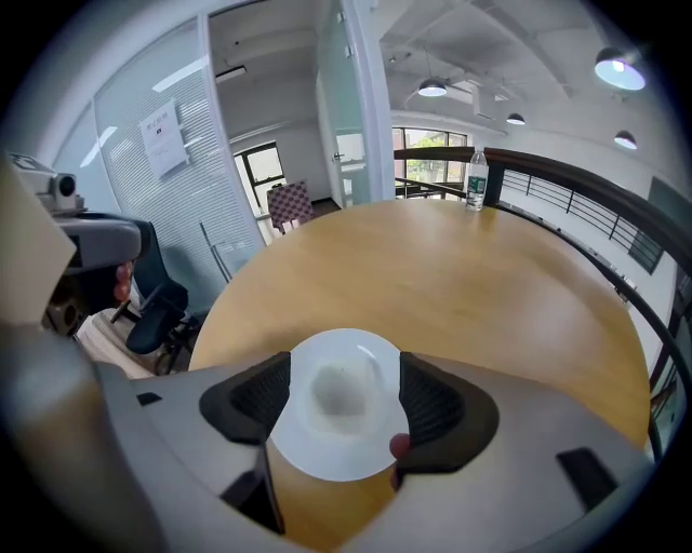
What is the distance between the camera and the surface at (211, 157)? In centimeters, please.
72.7cm
What is the distance between the camera and the surface at (399, 268)? In centimeters, please.
29.1cm
What is the distance between the camera and the surface at (406, 153)? In centimeters, please.
97.5cm
What is the distance between the camera and the surface at (450, 173)? In centimeters, please.
437.4cm
What is the distance between the camera and the surface at (466, 345)? In centimeters, please.
15.6cm
